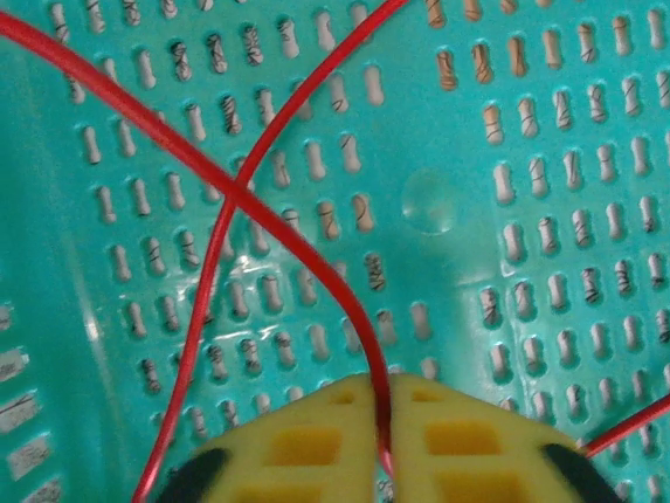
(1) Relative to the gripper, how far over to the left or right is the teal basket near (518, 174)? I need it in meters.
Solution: I'd say 0.035 meters to the right.
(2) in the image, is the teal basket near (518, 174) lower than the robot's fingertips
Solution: No.
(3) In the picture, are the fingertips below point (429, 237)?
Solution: Yes.
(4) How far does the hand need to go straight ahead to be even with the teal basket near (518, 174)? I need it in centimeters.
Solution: Roughly 4.0 centimeters ahead of the tips.
